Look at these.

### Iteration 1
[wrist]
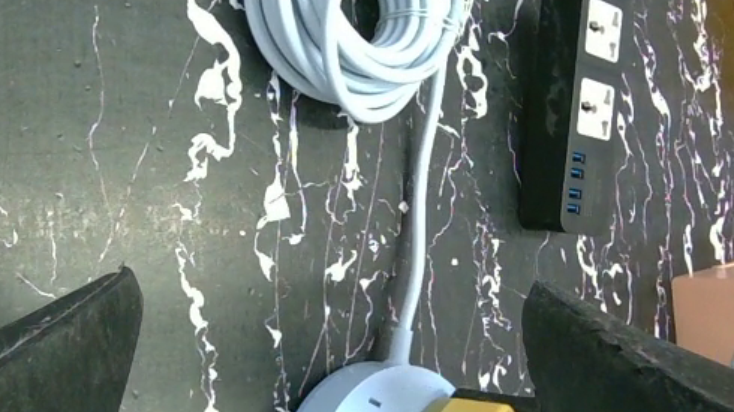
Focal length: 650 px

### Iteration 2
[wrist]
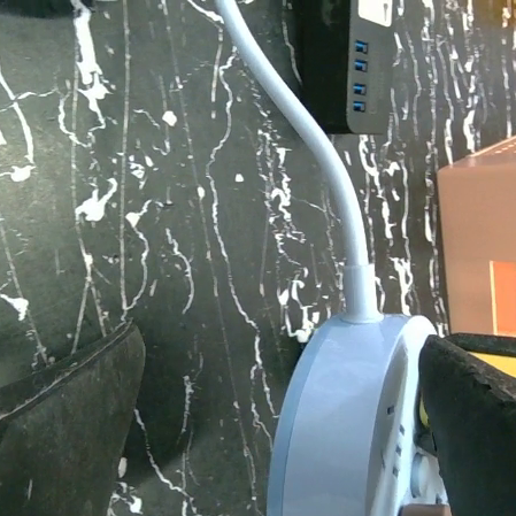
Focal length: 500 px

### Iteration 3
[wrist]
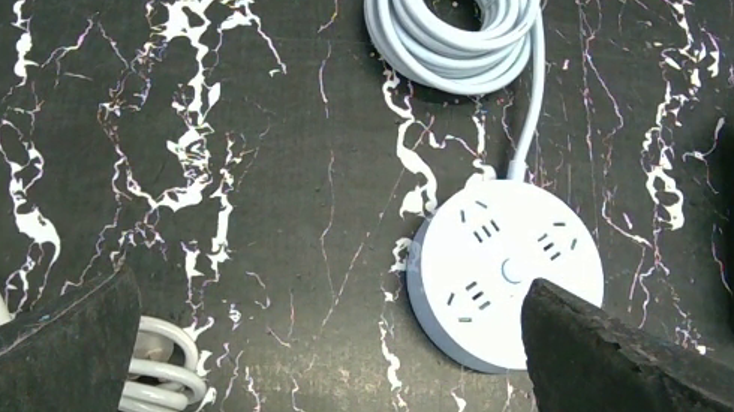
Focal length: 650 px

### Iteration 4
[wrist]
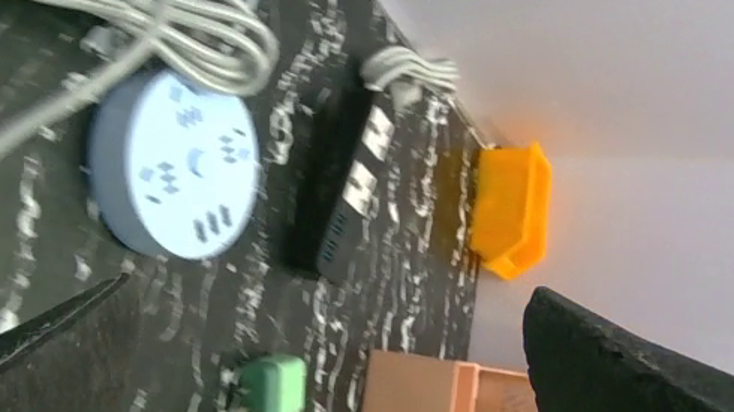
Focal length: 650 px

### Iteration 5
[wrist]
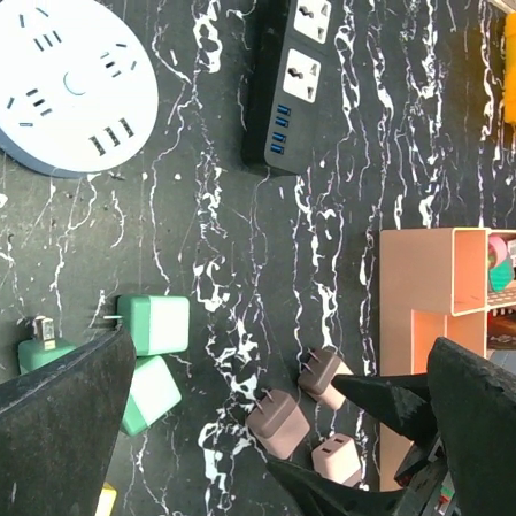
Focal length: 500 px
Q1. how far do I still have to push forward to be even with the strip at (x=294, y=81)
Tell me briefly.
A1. 0.298 meters from the fingertips.

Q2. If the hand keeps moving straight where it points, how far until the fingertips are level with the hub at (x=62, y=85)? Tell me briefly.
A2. Approx. 0.197 meters.

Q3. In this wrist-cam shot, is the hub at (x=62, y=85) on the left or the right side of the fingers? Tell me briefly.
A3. Left.

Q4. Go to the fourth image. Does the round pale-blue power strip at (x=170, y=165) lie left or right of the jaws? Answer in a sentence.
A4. Pretty sure it's left.

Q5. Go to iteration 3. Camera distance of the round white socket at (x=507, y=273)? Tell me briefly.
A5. 0.360 meters or so.

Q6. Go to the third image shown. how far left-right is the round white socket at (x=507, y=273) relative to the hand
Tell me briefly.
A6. Maybe 0.097 meters to the right.

